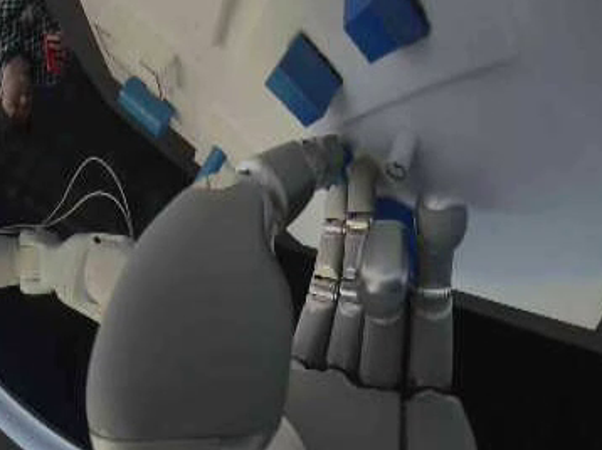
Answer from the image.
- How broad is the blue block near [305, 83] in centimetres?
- ~1.9 cm
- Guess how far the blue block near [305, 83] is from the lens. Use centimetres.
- ~6.8 cm
